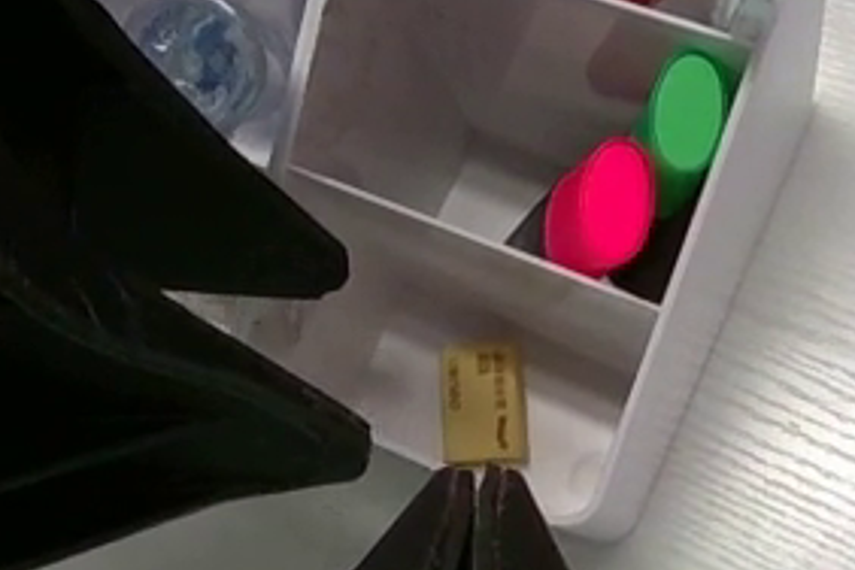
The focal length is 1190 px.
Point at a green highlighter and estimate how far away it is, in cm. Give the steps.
Position in the image: (686, 119)
Endpoints: (658, 197), (707, 60)
Apparent span = sqrt((707 - 658)^2 + (197 - 60)^2) = 145 px
Real span: about 2.9 cm
Distance = focal length * real span / apparent span = 1190 * 2.9 / 145 = 23.8 cm
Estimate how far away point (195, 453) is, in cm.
21.3
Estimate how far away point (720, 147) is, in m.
0.233
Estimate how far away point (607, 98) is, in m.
0.282
